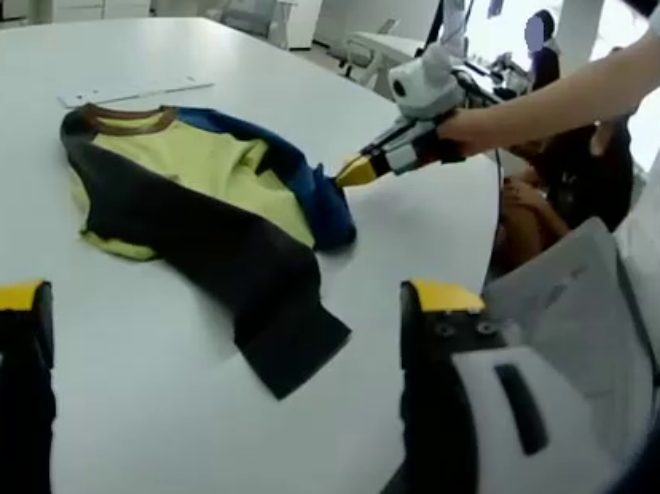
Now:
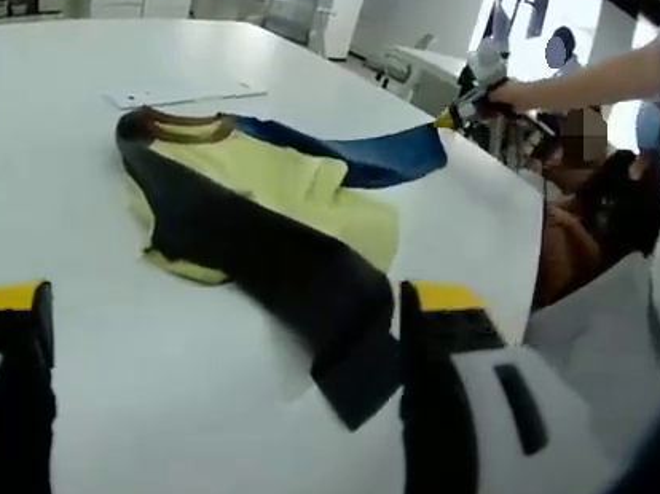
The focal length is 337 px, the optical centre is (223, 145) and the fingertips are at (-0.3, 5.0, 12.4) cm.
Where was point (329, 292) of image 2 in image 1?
[247, 263]
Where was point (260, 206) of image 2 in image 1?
[184, 188]
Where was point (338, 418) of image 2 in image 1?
[263, 386]
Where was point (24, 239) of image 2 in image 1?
out of view
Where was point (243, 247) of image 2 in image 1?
[169, 226]
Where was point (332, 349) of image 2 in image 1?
[252, 318]
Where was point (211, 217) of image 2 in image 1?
[143, 201]
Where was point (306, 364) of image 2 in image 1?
[229, 333]
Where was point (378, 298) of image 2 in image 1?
[300, 269]
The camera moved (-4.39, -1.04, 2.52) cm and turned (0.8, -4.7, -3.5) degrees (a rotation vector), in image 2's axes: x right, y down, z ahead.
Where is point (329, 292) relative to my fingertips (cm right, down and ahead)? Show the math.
Match in image 1: (247, 263)
Lens distortion: too large to triangulate
Depth by eye ≈ 22.4 cm
Right of the camera ≈ 7.8 cm
Down from the camera ≈ 10.9 cm
From the fingertips = (right, down, depth) - fingertips = (7.8, 10.9, 22.4) - (-0.3, 5.0, 12.4) = (8.1, 5.9, 10.0) cm
Between the fingers? no
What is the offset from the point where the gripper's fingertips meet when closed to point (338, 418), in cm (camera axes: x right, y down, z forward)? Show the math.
Match in image 1: (263, 386)
Lens distortion: too large to triangulate
Depth by eye ≈ 16.2 cm
Right of the camera ≈ 7.8 cm
Down from the camera ≈ 18.6 cm
From the fingertips = (right, down, depth) - fingertips = (7.8, 18.6, 16.2) - (-0.3, 5.0, 12.4) = (8.1, 13.6, 3.8) cm
Between the fingers? no
